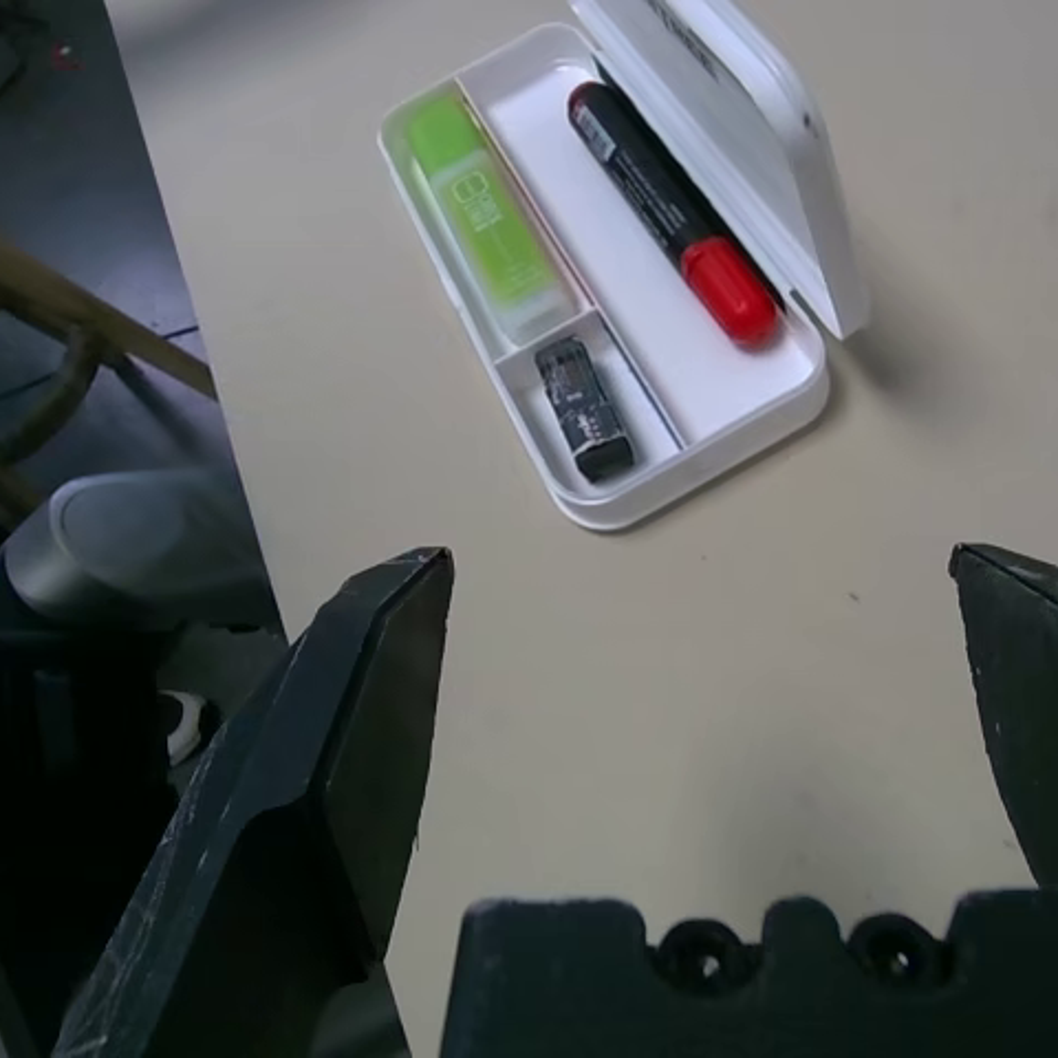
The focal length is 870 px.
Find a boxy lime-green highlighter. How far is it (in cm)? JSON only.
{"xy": [521, 285], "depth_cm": 27.5}
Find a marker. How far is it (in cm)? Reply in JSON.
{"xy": [633, 155], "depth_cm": 28.1}
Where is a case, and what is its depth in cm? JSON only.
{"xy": [702, 402], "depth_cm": 24.8}
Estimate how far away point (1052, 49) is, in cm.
27.5
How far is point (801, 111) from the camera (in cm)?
16.3
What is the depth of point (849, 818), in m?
0.20
